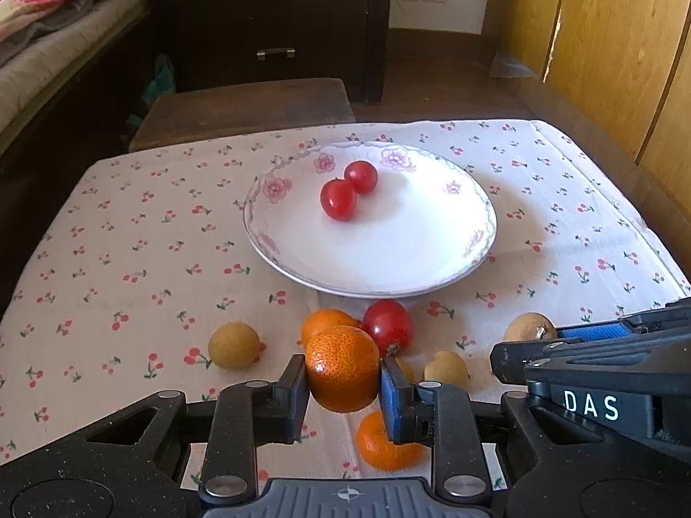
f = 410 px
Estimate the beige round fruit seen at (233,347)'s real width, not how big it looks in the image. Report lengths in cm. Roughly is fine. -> Probably around 3 cm.
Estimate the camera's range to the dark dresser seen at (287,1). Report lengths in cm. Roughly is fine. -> It's roughly 78 cm from the lens.
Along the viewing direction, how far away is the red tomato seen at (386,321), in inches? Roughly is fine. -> Maybe 9 in.
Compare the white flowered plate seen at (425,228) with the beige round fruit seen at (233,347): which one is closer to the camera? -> The beige round fruit is closest.
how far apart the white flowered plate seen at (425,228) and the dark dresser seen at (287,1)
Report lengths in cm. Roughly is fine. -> Somewhere around 78 cm.
